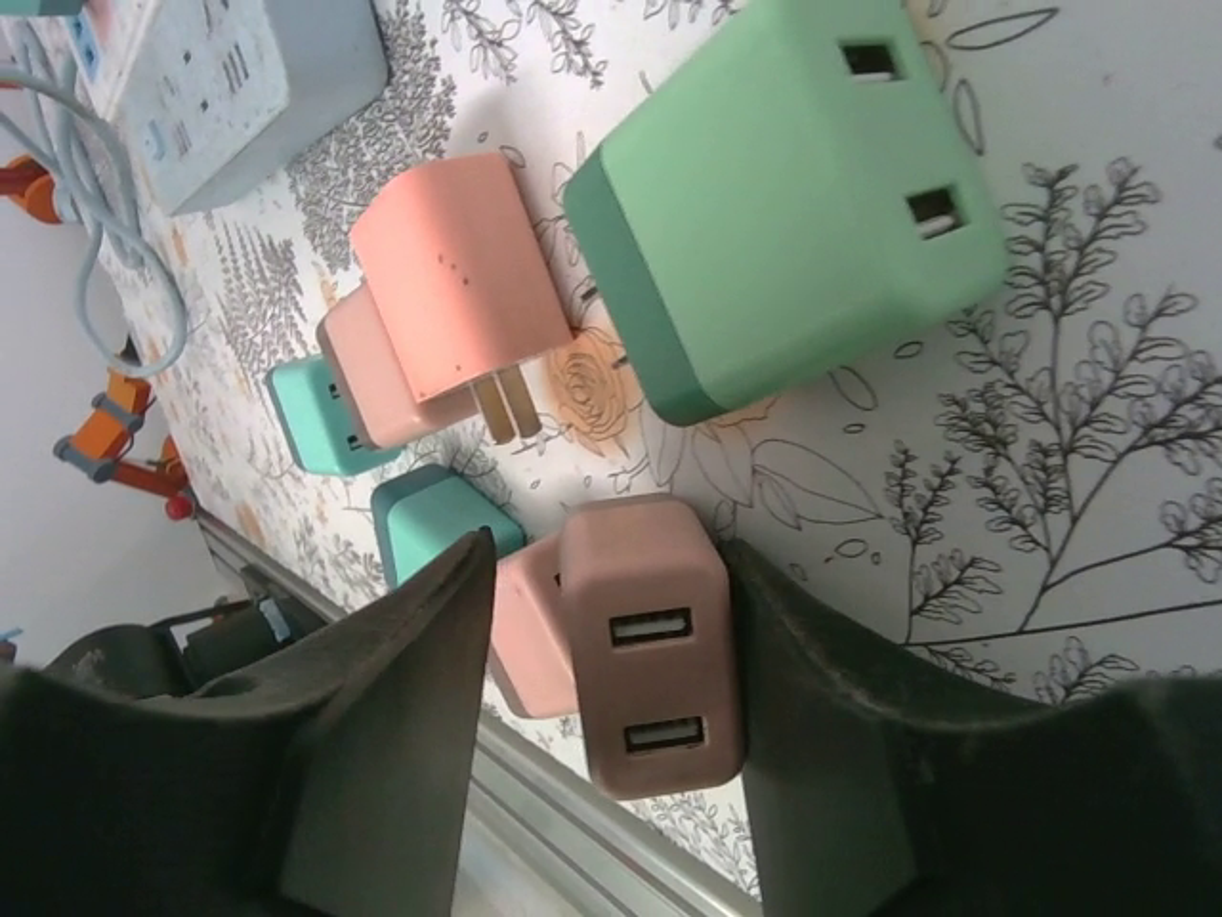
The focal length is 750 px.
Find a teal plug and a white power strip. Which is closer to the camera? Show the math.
Teal plug: at (787, 214), depth ≈ 8.2 cm
White power strip: at (226, 86), depth ≈ 19.4 cm
Comparison: 8.2 < 19.4
Closer to the camera: teal plug
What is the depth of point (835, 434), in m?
0.12
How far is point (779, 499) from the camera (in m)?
0.14
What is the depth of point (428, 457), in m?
0.25
